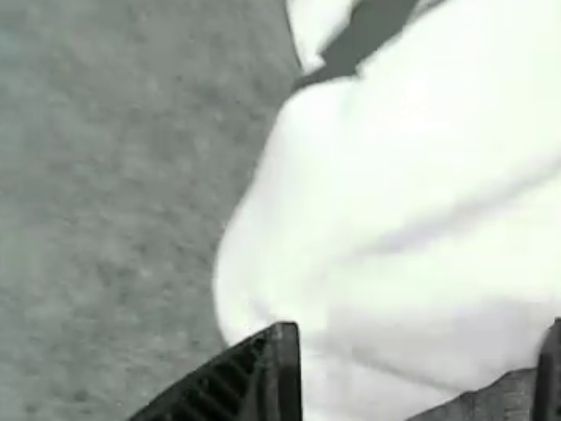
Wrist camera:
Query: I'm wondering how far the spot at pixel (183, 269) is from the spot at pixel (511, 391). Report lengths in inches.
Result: 3.4 in
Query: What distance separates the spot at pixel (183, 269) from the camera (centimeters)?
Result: 18.3 cm
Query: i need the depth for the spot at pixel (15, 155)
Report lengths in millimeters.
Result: 187 mm
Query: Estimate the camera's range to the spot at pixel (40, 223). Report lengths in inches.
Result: 7.4 in
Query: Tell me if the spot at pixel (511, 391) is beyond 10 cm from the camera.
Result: Yes
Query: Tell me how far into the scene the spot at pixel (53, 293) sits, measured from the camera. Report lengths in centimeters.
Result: 18.7 cm
